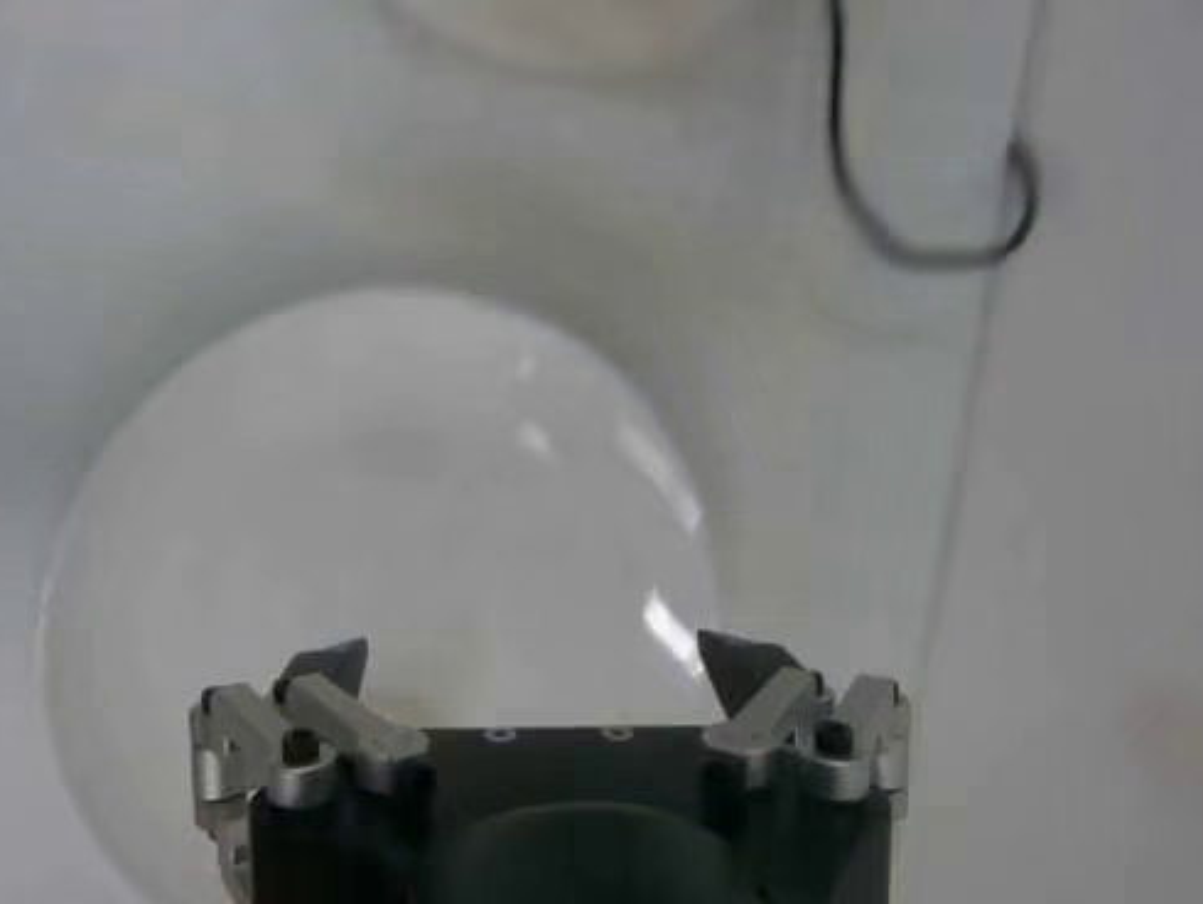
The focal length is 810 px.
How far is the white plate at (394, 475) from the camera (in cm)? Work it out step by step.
Physical span ≈ 30.2 cm
Opposite edges: (45, 679), (672, 450)
Span in pixels = √((672 − 45)² + (679 − 450)²) = 668 px
Distance = focal length × physical span / span in pixels = 810 × 30.2 / 668 = 36.6 cm
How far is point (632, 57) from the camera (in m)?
0.418
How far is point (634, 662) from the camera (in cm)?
42.6
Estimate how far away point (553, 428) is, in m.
0.403
